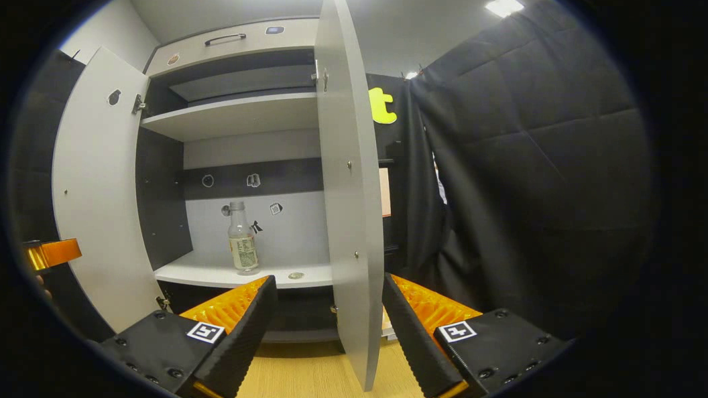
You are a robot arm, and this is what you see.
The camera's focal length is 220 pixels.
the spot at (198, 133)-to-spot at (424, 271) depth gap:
635 mm
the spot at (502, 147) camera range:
672 mm
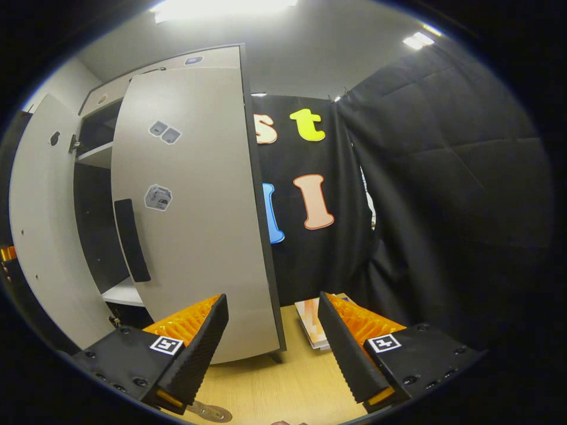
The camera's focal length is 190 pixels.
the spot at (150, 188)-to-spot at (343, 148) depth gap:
804 mm
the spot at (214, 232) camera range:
313 mm
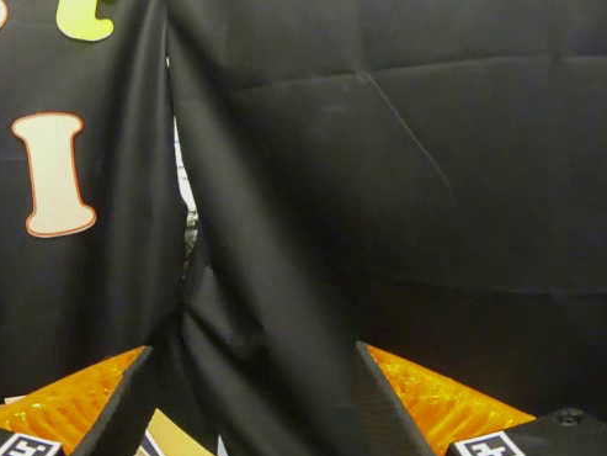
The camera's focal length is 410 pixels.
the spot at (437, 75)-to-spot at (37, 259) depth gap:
202 mm
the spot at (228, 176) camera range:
866 mm
